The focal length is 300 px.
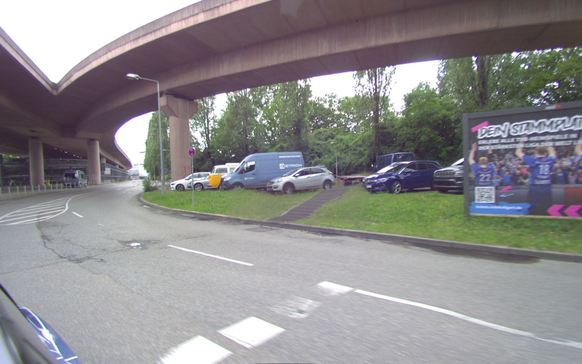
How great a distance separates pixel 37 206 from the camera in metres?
19.5

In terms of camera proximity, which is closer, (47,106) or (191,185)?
(191,185)

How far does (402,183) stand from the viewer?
13838 millimetres

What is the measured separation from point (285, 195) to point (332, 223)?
8.78ft

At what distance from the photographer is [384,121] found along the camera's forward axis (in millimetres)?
38235

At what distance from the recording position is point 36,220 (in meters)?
12.4

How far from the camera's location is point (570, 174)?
23.4 feet

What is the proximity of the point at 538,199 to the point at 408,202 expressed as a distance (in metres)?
3.97

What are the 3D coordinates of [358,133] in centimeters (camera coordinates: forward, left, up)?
(4562, -1084, 704)

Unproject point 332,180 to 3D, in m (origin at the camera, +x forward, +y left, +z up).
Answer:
(18.90, -2.91, 0.03)

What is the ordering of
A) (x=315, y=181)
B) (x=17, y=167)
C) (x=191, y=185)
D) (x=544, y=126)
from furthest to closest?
1. (x=17, y=167)
2. (x=191, y=185)
3. (x=315, y=181)
4. (x=544, y=126)

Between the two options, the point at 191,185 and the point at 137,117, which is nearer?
the point at 191,185

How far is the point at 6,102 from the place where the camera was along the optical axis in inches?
1390

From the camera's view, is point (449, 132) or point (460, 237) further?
point (449, 132)

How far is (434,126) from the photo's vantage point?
109ft

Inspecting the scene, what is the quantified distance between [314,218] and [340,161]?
28820 mm

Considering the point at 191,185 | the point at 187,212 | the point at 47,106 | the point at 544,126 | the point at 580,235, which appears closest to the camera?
the point at 580,235

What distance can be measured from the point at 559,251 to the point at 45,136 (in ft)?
232

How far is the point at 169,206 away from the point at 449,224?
44.0 feet

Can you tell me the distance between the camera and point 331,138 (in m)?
44.8

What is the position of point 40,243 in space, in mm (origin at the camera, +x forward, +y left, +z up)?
(7781, 6340, -1556)

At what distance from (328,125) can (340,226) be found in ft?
143

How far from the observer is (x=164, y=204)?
17092mm
